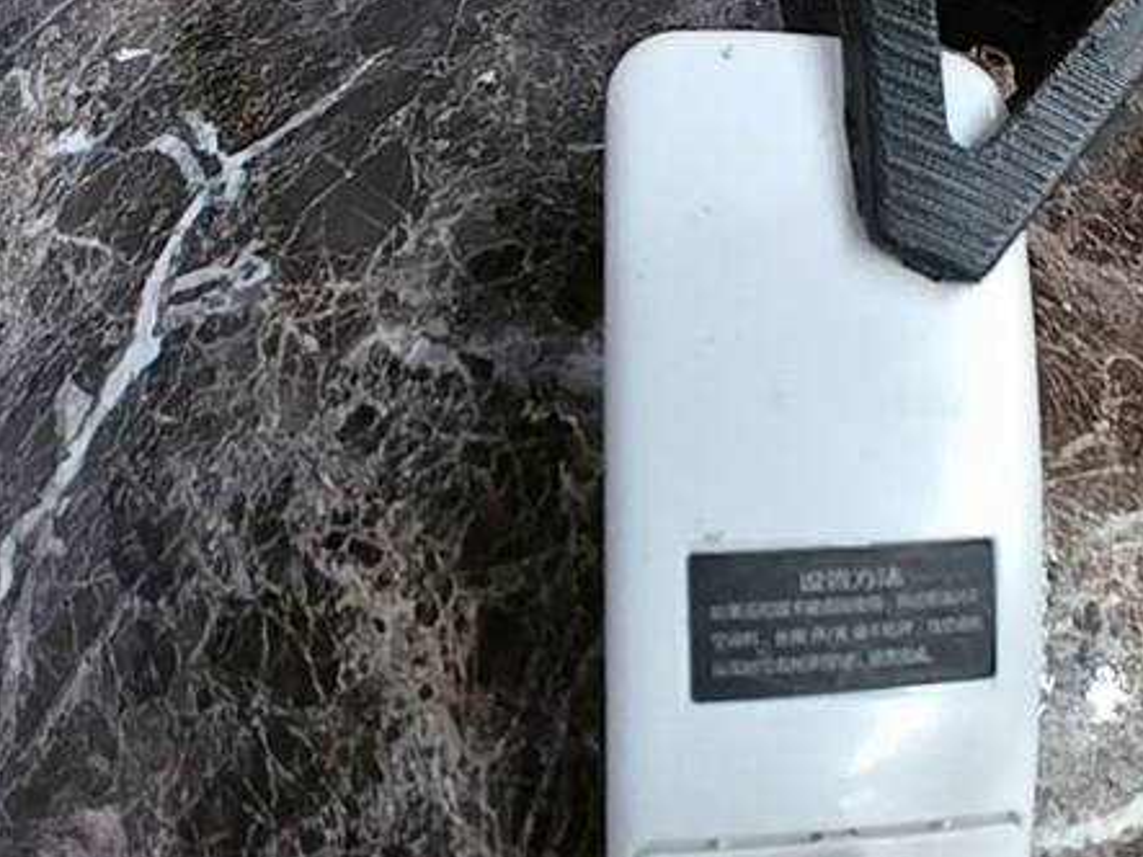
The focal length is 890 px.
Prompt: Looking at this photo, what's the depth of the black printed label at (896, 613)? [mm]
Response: About 96 mm.

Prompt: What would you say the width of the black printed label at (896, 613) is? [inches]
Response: I'd put it at 0.6 in.

